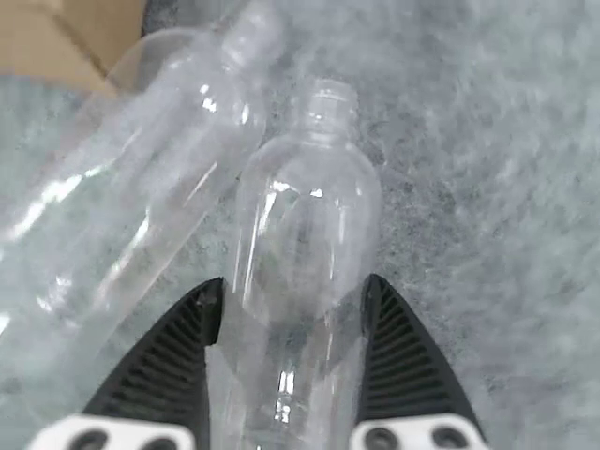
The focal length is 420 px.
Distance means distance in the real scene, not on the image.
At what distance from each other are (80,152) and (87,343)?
0.195ft

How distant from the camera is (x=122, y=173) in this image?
133 millimetres

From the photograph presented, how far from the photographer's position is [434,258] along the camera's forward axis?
0.472 ft

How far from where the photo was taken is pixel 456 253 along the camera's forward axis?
14.5cm

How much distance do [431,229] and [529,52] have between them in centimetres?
7.0

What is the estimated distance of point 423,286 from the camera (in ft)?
0.472

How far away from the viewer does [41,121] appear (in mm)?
132

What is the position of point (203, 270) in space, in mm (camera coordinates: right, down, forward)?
(-34, 15, 140)

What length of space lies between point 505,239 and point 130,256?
0.411 feet

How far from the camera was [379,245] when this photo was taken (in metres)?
0.143

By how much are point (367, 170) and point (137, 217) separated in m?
0.076

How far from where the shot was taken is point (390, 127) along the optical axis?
0.142m

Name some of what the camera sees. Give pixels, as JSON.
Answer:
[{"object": "bottle", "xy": [309, 187]}]

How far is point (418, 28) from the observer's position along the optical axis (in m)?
0.143

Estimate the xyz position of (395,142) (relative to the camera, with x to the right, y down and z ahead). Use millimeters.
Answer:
(29, -28, 142)
